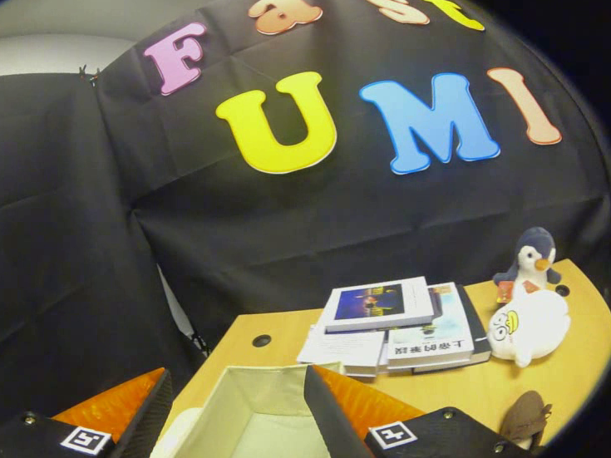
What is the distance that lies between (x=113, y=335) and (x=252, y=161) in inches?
31.61

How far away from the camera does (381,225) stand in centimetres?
77.0

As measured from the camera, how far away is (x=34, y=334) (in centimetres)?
41.8

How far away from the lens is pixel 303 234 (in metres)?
0.83

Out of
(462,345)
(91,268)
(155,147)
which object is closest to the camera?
(462,345)

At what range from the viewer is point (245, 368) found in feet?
1.13

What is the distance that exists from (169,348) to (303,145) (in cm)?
97.1

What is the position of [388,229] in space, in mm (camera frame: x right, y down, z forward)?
(242, -6, 769)

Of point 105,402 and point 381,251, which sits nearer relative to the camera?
point 105,402

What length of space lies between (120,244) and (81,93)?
81.5 cm

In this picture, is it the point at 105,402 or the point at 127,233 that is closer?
the point at 105,402

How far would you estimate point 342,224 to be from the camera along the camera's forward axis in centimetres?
79.4

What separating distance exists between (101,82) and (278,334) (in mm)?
1391

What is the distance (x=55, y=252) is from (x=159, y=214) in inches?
16.67

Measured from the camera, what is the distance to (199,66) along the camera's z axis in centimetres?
73.5

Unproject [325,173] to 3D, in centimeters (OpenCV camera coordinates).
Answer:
(6.2, -18.1, 76.7)

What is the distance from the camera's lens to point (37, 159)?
1.787 ft

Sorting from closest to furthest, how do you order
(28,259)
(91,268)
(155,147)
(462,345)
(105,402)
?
(105,402)
(462,345)
(28,259)
(91,268)
(155,147)

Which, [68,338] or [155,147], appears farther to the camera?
[155,147]

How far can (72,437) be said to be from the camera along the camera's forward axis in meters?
0.04

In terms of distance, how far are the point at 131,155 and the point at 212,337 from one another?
933mm

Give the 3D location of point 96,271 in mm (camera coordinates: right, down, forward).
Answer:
(-678, 142, 691)

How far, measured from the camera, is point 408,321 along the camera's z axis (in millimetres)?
490
